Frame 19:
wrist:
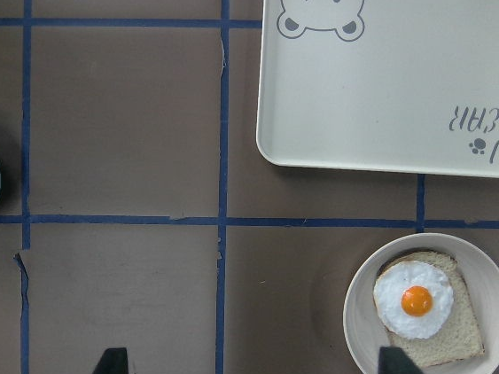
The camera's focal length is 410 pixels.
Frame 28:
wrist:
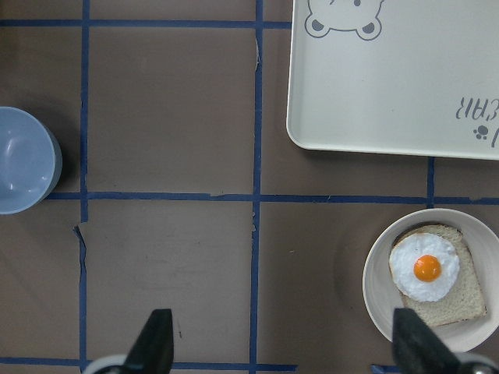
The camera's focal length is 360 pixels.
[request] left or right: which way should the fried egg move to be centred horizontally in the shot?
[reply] Left.
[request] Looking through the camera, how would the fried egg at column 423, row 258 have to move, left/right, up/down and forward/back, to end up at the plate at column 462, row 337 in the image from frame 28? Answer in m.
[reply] 0.059 m right, 0.108 m down, 0.014 m forward.
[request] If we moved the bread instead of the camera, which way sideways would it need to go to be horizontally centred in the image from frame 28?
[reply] Left.
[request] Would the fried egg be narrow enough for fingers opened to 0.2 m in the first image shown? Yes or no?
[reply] Yes.
